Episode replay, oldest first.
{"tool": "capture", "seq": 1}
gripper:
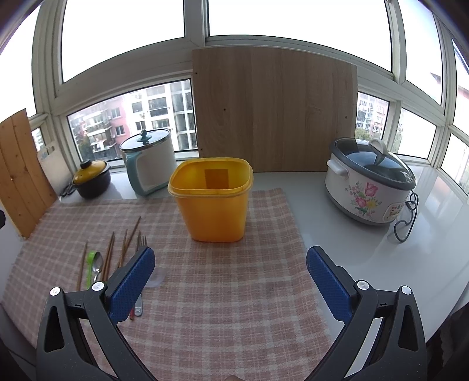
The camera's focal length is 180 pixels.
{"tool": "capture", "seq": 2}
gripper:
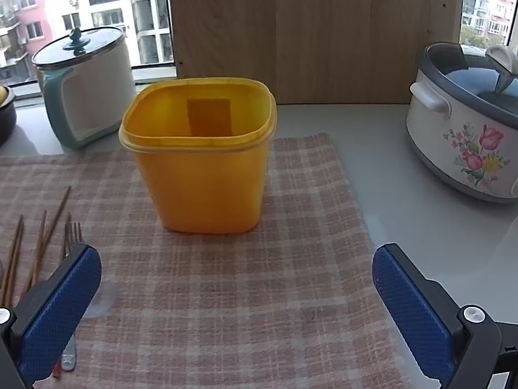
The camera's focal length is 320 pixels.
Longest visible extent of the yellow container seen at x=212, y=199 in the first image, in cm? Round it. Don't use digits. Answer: Seventeen centimetres.
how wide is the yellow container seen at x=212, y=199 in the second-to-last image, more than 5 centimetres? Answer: Yes.
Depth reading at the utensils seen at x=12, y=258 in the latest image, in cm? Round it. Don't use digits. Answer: Thirty-two centimetres.
